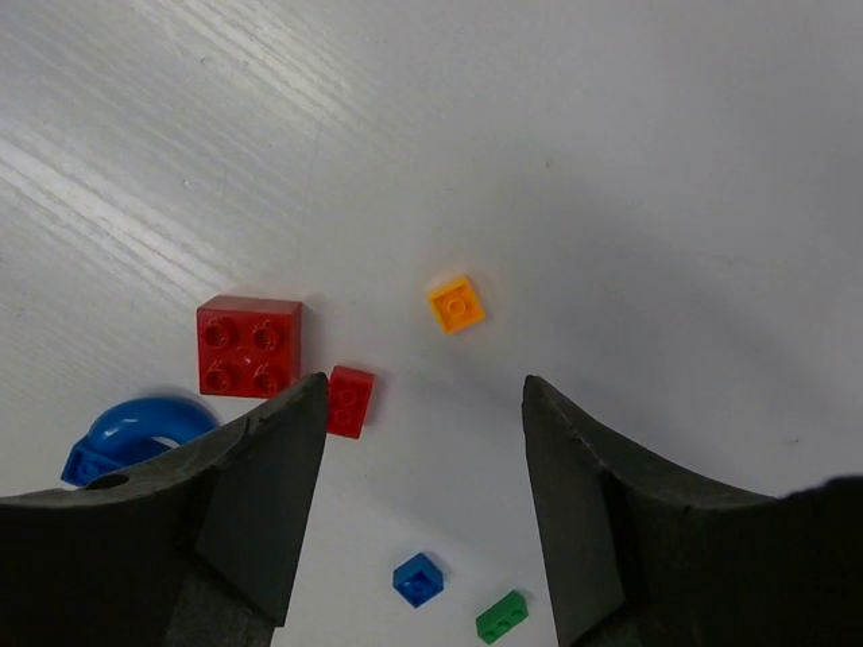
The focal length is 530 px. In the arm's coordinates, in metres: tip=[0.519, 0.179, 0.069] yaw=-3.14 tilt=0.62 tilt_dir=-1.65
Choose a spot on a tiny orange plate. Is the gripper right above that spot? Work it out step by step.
Tiny orange plate: pixel (456, 302)
Where the gripper would land: (421, 332)
Gap right in the picture ≈ 0.012 m
Gap up in the picture ≈ 0.013 m
Picture right, in the arm's axes = (cos(yaw), sin(yaw)) = (cos(-3.14), sin(-3.14)) = (-1.000, -0.002)
Picture up, in the arm's axes = (-sin(yaw), cos(yaw)) = (0.002, -1.000)
Move = gap right × picture right + gap up × picture up = 0.012 × (-1.000, -0.002) + 0.013 × (0.002, -1.000) = (-0.012, -0.013) m
New position = tip + move = (0.519, 0.179) + (-0.012, -0.013) = (0.507, 0.166) m
Length of the move = √((-0.012)² + (-0.013)²) = 0.018 m
Lined up (within 0.02 m)? 0.018 < 0.02, so yes
